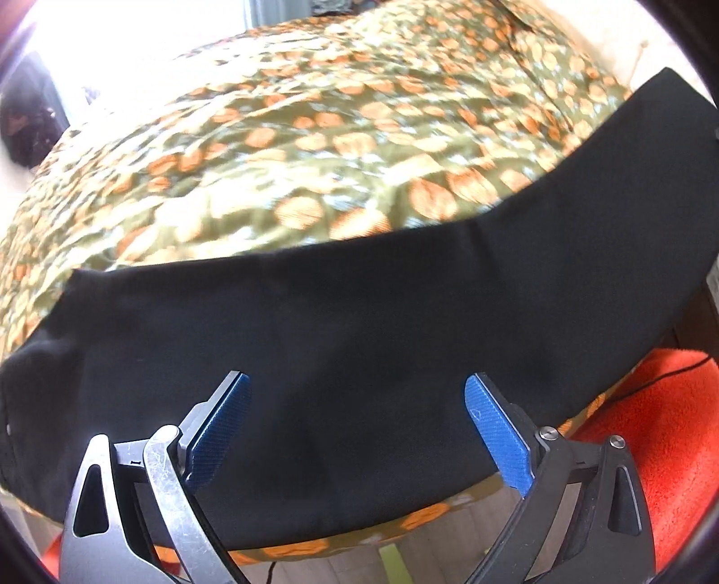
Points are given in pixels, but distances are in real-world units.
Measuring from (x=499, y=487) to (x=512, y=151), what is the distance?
357 millimetres

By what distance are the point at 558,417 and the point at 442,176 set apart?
0.232 metres

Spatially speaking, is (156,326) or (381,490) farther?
(156,326)

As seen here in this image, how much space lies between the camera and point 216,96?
41.6 centimetres

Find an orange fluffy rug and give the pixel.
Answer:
[652,449]

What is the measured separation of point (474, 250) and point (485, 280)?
26mm

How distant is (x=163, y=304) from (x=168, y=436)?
13.7 cm

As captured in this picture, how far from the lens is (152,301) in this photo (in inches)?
6.55

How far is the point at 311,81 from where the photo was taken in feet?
1.280

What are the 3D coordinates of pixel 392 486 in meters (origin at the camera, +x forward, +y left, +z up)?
(0.128, -0.021, -0.105)

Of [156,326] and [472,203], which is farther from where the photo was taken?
[472,203]

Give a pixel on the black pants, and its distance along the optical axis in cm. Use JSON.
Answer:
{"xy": [360, 324], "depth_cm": 16.7}

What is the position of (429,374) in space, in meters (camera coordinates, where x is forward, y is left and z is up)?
(0.160, -0.046, -0.046)

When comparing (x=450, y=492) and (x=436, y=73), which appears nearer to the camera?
(x=450, y=492)

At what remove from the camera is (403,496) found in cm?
12.6

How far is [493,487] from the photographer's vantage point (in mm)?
137

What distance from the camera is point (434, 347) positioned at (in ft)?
0.549

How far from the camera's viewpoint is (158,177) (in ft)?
0.890

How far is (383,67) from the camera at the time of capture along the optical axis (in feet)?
1.360
